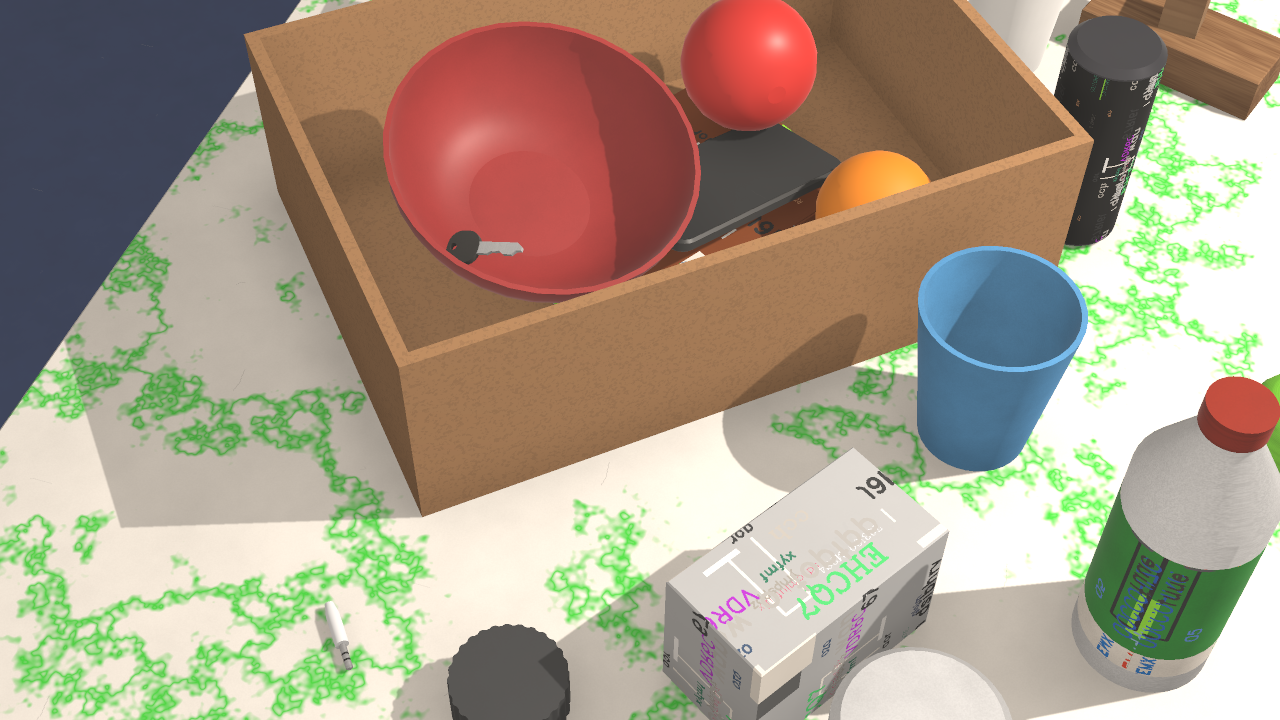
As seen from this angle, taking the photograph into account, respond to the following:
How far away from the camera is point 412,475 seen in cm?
85.0

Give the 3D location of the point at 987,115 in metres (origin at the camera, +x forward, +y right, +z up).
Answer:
(0.955, 0.197, 0.138)

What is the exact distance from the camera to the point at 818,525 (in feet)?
2.519

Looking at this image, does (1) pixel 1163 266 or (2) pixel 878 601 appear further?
(1) pixel 1163 266

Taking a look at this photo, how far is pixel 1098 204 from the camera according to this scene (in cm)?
96.3

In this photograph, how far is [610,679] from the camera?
2.647ft

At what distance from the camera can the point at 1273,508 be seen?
71.3 centimetres

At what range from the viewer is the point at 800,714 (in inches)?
30.90

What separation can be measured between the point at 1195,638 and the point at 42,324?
1.709 metres

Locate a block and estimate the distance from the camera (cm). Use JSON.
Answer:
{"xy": [1209, 60], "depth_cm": 105.6}

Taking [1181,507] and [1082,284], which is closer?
[1181,507]

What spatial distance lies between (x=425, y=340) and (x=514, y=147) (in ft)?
0.388

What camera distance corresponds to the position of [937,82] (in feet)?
3.270

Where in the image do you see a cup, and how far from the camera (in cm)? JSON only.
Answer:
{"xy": [996, 329], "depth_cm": 89.1}

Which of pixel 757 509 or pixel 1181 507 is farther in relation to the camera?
pixel 757 509

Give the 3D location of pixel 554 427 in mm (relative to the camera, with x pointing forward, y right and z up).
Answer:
(858, -43, -34)

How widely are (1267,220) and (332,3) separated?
0.615 meters

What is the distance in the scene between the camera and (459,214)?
0.913m

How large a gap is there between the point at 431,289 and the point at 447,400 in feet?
0.559
